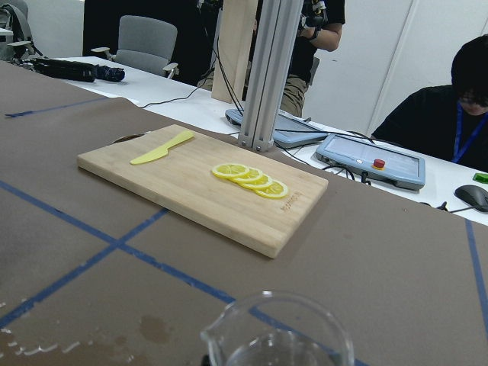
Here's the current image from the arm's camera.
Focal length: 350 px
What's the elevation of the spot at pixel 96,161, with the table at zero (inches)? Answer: 0.7 inches
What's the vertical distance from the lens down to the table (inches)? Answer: 10.5 inches
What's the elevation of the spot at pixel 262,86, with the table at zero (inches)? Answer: 5.0 inches
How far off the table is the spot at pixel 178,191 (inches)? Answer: 0.7 inches
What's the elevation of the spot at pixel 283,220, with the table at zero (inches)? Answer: 0.7 inches
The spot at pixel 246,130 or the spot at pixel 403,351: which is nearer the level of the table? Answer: the spot at pixel 403,351
